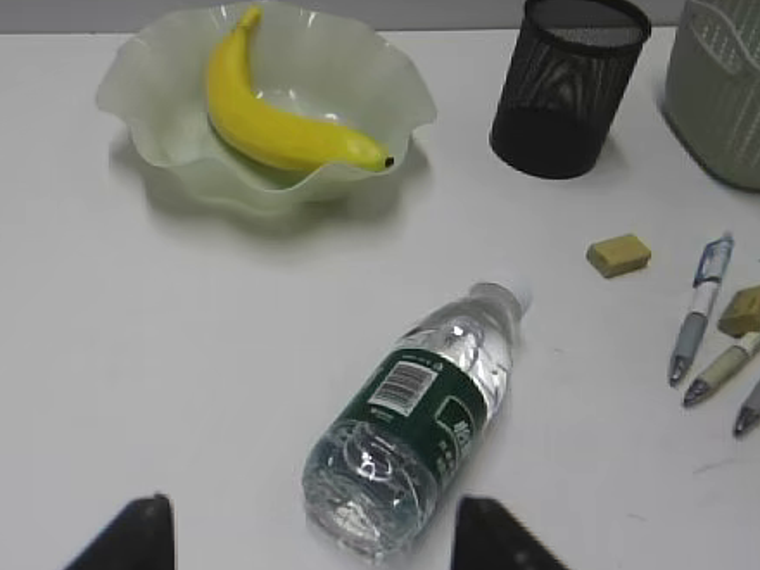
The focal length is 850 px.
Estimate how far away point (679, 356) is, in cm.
47.3
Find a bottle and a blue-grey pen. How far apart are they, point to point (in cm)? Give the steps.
Bottle: pixel (379, 472), depth ≈ 35.6 cm
Blue-grey pen: pixel (715, 256), depth ≈ 53.7 cm
Offset in the image plane ≈ 25.2 cm
Depth offset = 53.7 - 35.6 = 18.1 cm
Straight-line distance = √(offset in the image plane² + depth offset²) = √(25.2² + 18.1²) = 31.0 cm
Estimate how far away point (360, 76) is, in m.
0.602
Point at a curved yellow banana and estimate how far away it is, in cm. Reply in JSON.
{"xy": [285, 140], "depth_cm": 52.9}
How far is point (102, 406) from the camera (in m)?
0.427
